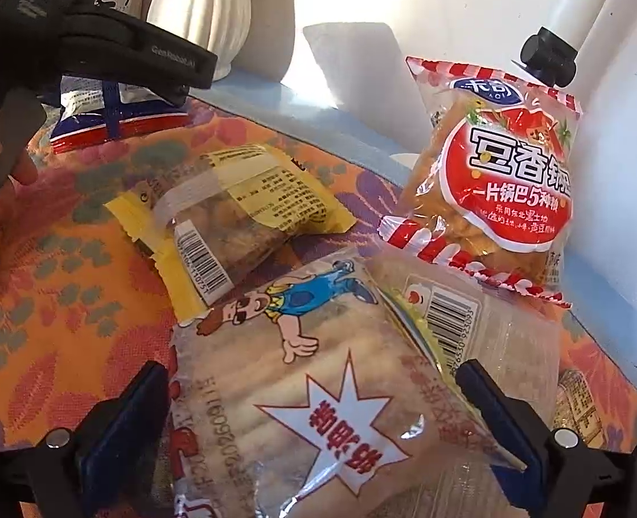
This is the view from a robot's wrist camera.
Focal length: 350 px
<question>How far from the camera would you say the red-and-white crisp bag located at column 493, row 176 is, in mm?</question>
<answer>Roughly 137 mm.</answer>
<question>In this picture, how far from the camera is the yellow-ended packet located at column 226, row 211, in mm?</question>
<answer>Around 126 mm.</answer>
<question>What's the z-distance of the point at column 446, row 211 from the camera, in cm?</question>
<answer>About 14.5 cm.</answer>
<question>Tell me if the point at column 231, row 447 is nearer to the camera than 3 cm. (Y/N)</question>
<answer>N</answer>
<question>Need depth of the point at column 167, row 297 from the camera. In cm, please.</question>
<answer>Its depth is about 12.7 cm.</answer>
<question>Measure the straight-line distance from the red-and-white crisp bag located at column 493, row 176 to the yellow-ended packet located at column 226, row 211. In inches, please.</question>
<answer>Somewhere around 4.4 in.</answer>
